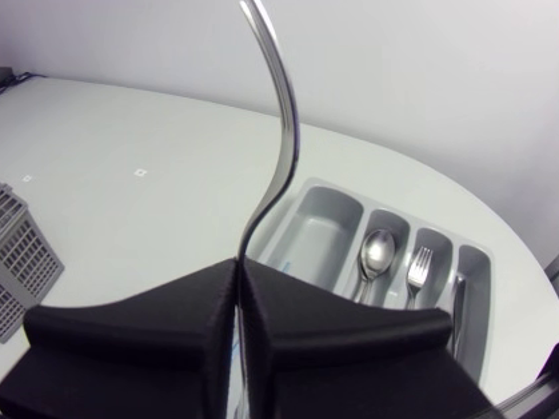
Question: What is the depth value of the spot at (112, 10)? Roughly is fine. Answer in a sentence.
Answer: The camera sees the spot at (112, 10) at a depth of 530 millimetres.

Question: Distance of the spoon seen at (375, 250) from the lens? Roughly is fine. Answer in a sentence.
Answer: The distance from the camera to the spoon seen at (375, 250) is 365 millimetres.

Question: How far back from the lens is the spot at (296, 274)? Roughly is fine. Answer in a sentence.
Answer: From the lens, the spot at (296, 274) is about 360 millimetres away.

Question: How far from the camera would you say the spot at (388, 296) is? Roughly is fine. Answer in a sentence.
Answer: Seen from the camera, the spot at (388, 296) lies at a depth of 321 millimetres.

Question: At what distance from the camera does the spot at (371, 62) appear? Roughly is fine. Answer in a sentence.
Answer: Along the camera's viewing axis, the spot at (371, 62) is 489 millimetres out.

